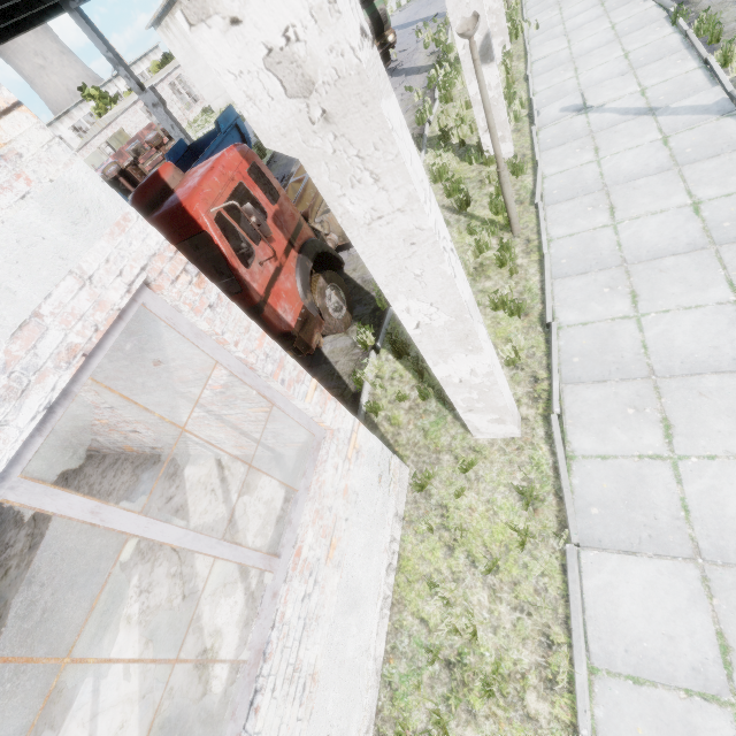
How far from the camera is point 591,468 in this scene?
420 centimetres

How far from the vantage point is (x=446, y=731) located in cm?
351

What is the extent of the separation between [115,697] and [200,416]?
3.19m

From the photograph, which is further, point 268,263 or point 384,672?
point 268,263

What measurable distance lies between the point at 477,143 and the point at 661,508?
8.60 metres

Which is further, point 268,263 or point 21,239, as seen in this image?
point 268,263

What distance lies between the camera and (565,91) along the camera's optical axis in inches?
355

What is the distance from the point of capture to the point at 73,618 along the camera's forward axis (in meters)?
5.08

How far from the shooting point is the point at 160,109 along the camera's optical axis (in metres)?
15.2

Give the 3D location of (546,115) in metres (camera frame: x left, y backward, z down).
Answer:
(-4.26, -8.77, -6.02)

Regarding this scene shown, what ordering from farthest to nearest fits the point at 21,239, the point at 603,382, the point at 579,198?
the point at 579,198 > the point at 603,382 > the point at 21,239

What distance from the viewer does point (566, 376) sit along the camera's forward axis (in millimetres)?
4949

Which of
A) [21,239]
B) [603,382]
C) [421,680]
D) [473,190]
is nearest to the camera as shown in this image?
[21,239]

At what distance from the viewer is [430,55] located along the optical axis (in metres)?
15.8

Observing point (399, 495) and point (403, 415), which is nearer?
point (399, 495)

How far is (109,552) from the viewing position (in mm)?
5496

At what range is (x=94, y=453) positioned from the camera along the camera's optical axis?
744cm

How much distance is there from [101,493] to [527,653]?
6.91 m

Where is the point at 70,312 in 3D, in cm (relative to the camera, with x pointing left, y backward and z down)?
(155, -192, -29)

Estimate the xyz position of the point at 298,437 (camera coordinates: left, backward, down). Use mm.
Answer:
(798, -4223, 798)

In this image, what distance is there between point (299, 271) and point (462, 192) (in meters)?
4.70

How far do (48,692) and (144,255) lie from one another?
5810mm

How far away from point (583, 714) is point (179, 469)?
566 cm
